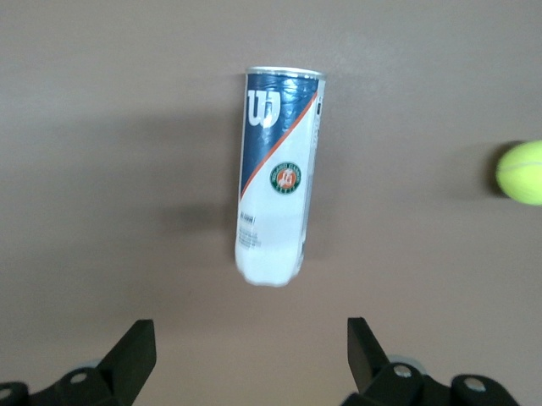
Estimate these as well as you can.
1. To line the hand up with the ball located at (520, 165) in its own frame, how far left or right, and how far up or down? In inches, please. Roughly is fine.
right by 10, then up by 3
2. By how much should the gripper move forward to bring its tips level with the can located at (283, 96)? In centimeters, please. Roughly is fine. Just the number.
13
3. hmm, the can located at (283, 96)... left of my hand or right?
right
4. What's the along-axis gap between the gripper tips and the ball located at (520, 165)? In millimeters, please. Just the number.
172
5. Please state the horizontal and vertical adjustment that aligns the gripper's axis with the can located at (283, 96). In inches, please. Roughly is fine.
right by 1, then up by 5
